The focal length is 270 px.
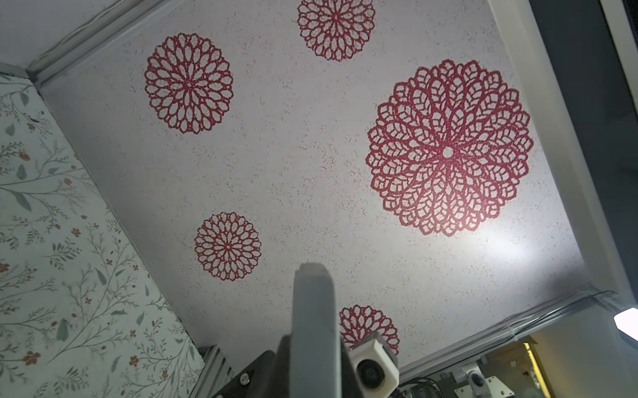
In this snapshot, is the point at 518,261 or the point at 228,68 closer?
the point at 228,68

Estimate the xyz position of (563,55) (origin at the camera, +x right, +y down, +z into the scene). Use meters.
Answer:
(1.668, -0.920, 1.905)

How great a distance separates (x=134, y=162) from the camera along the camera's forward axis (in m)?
0.653

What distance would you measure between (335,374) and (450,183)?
0.682m

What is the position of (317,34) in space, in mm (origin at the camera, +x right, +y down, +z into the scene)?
(-6, -345, 605)

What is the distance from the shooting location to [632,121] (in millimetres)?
1986

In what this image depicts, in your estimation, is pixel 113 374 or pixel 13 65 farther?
pixel 13 65

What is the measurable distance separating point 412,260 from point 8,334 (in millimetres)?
735

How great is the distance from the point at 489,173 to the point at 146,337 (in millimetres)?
829

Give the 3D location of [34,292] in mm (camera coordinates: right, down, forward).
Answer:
(-432, 133, 402)

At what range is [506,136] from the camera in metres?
0.647

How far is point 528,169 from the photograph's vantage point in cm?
66.1

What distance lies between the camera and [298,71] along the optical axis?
0.619m

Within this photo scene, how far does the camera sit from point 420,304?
721 mm

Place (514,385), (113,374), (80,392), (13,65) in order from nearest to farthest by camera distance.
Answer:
(80,392), (113,374), (13,65), (514,385)

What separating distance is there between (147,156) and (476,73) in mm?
788

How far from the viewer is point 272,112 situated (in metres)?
0.635

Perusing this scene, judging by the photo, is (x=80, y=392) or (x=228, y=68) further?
(x=228, y=68)

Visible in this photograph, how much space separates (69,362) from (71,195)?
0.959ft

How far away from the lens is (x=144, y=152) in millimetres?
649

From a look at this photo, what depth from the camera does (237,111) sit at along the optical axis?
0.634 m

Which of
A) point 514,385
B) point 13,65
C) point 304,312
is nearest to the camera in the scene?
point 304,312

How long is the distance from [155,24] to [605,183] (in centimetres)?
288.4
